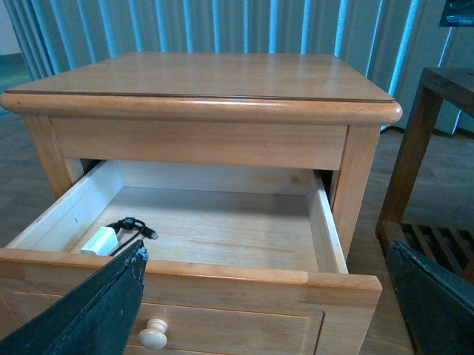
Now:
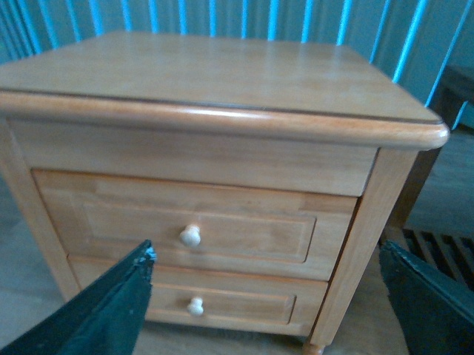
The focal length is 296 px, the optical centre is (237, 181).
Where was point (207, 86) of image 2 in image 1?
[207, 85]
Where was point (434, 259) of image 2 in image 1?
[432, 251]
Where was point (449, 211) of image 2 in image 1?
[449, 209]
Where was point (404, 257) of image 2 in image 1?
on the gripper
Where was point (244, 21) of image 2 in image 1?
[246, 42]
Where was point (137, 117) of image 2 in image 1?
[152, 108]
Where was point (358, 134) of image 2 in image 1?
[328, 113]
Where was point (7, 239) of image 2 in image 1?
hidden
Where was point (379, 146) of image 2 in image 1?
[348, 124]
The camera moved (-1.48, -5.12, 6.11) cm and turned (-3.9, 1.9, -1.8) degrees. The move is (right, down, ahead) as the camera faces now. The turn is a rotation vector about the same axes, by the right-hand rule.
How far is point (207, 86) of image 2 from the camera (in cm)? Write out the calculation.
Match in image 1: (207, 85)
Lens distortion: small
With the camera's turn undone = (207, 85) rotated by (3.9, -1.9, 1.8) degrees = (200, 61)
Shift in y = 61 - 86 = -25 px
Pixels from centre = 61 - 181 = -120 px
Depth = (focal length * move down - pixels from centre * move ahead) / shift = (296 * (-5.12) - (-120) * 6.11) / (-25) = (-1515.52 - (-733.2)) / (-25) = -782.32 / (-25) = 31.3 cm
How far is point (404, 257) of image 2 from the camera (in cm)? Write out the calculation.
Match in image 1: it moves with the camera, so can't triangulate
Depth by eye ~ 8.8 cm
